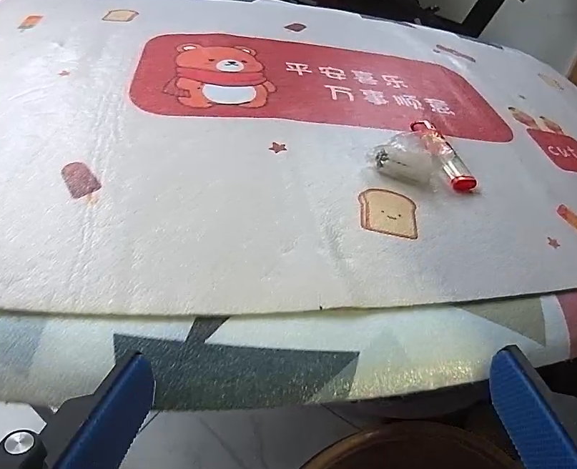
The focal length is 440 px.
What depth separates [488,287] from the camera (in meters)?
0.256

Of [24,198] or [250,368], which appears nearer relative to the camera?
[250,368]

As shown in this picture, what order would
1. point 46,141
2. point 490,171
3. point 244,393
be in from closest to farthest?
point 244,393 → point 46,141 → point 490,171

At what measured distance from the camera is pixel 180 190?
26.9 cm

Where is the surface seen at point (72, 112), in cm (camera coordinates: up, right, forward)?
(9.5, -17.2, 30.9)

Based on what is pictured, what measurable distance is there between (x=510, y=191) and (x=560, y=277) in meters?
0.092

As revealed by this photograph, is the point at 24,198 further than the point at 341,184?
No

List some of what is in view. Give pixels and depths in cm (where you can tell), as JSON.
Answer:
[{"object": "crumpled clear wrapper", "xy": [402, 161]}, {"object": "red-capped tube", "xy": [447, 165], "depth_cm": 33.7}, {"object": "counter", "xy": [36, 153], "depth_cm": 27.0}]

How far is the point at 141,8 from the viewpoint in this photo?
1.618ft

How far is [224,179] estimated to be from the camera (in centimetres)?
28.3

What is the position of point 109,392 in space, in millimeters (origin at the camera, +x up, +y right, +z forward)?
(-37, -42, 92)

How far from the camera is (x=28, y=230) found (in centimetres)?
22.4

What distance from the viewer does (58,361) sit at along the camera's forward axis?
0.598 ft

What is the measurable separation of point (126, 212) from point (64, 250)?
4.5 centimetres

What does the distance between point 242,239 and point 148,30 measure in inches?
13.00

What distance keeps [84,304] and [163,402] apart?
63 mm

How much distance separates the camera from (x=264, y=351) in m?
0.208

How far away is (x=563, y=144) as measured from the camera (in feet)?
1.415
